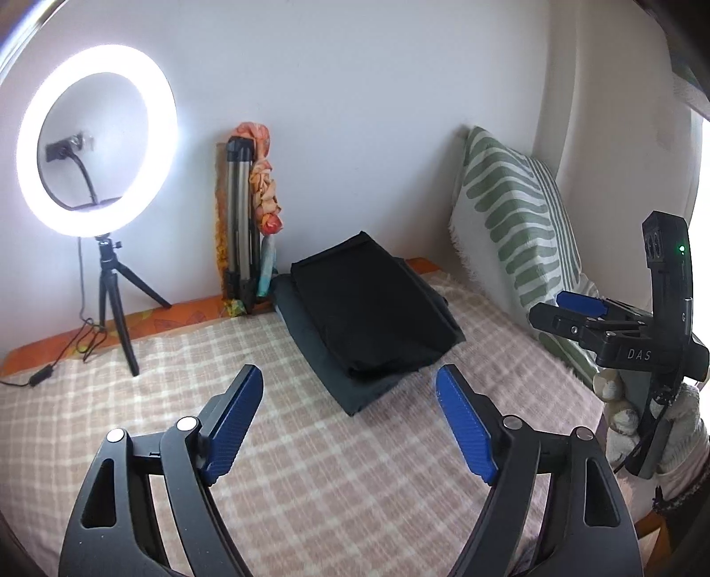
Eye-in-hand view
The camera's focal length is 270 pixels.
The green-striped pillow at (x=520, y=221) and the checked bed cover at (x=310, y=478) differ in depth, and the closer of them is the checked bed cover.
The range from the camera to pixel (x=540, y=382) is 388 millimetres.
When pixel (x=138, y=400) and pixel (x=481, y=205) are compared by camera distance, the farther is pixel (x=481, y=205).
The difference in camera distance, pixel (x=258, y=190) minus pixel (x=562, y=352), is -123 millimetres.
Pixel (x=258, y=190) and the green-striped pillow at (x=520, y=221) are 554 millimetres apart.
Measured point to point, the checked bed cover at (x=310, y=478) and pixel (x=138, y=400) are 249 millimetres apart.
